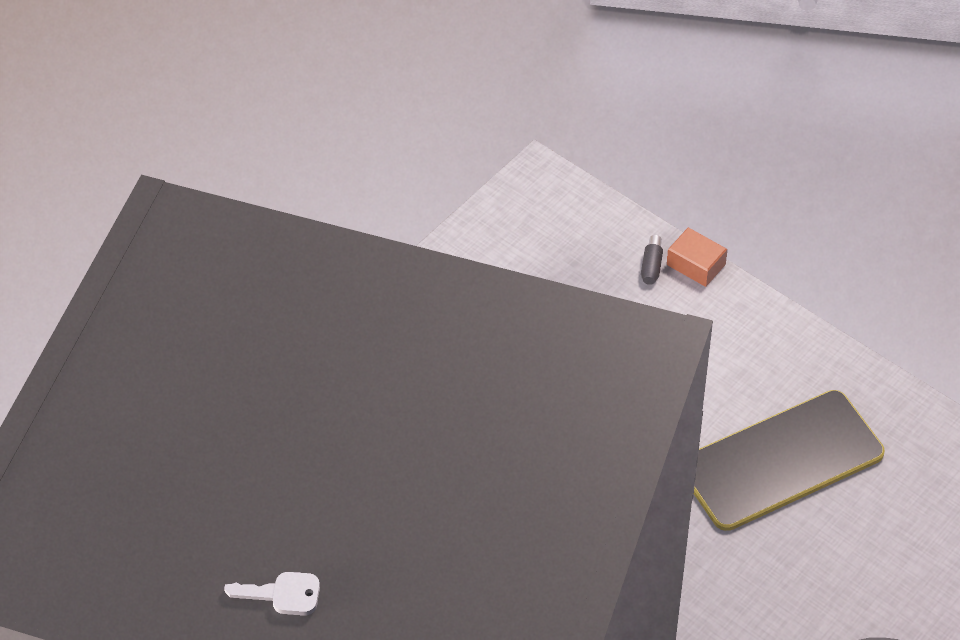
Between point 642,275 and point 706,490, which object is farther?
point 642,275

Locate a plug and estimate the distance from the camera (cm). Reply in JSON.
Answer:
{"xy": [652, 260], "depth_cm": 196.1}

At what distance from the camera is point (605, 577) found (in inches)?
42.22

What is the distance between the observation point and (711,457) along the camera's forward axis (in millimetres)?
1847

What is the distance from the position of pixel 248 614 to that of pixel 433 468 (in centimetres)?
11.8

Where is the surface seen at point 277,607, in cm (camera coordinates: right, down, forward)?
(-9.5, 13.5, 106.1)

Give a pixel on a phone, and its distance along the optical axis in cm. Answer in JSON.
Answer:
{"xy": [783, 459], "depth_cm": 184.5}

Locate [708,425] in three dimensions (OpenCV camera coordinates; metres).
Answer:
(0.189, 0.087, 1.876)

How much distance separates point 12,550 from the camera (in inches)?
42.75

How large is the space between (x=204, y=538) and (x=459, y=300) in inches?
7.39

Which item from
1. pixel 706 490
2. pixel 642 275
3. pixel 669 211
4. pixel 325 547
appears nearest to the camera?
pixel 325 547

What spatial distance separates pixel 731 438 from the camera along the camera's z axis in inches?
73.16

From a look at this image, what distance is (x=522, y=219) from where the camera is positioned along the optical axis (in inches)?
79.20

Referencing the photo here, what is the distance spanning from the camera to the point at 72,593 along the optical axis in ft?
3.51

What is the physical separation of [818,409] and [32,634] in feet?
3.13

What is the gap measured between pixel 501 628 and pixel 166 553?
16.5cm

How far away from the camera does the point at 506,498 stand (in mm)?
1100

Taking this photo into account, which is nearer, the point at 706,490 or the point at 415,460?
the point at 415,460

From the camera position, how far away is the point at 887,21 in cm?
323.5
